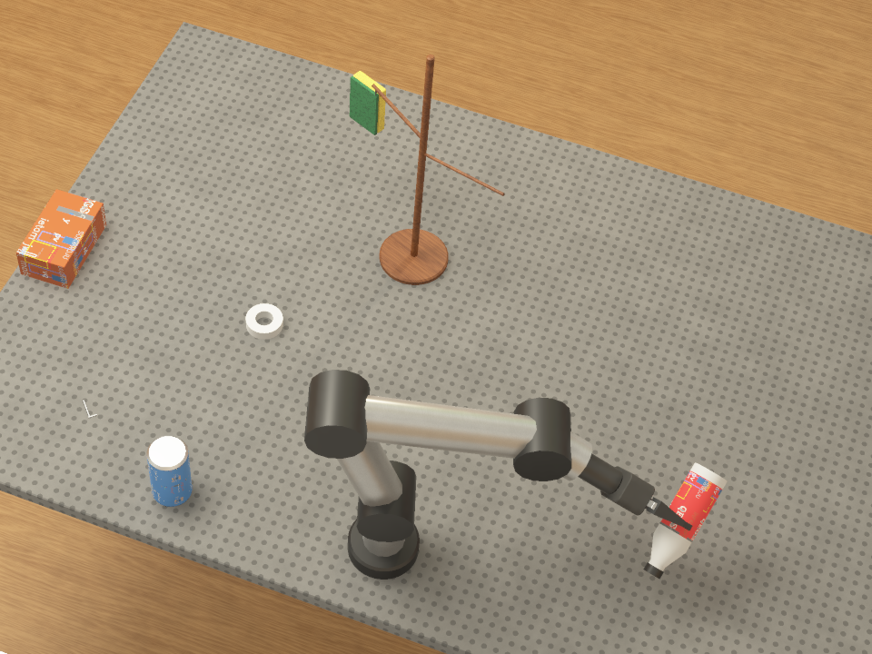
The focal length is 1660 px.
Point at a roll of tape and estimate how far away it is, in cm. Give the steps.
Pixel: (264, 313)
Edge pixels: (246, 321), (282, 321)
Apparent size = 282 − 246 = 36 px
Real size ≈ 6.3 cm
Distance = focal length × real size ÷ apparent size = 1660 × 6.3 ÷ 36 = 290.5 cm
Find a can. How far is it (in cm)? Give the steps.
Pixel: (169, 470)
Edge pixels: (149, 473), (189, 468)
Apparent size = √((189 − 149)² + (473 − 468)²) = 40 px
Real size ≈ 6.5 cm
Distance = focal length × real size ÷ apparent size = 1660 × 6.5 ÷ 40 = 269.8 cm
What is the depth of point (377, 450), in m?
2.452
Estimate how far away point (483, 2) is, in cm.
488.6
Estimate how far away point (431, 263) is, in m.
3.052
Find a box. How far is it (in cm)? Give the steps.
Pixel: (62, 239)
Edge pixels: (37, 278), (85, 198)
Apparent size = √((85 − 37)² + (278 − 198)²) = 93 px
Real size ≈ 17.3 cm
Distance = focal length × real size ÷ apparent size = 1660 × 17.3 ÷ 93 = 308.8 cm
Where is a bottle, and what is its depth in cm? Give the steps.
Pixel: (690, 511)
Edge pixels: (651, 574), (711, 471)
Apparent size = √((711 − 651)² + (574 − 471)²) = 119 px
Real size ≈ 18.6 cm
Distance = focal length × real size ÷ apparent size = 1660 × 18.6 ÷ 119 = 259.5 cm
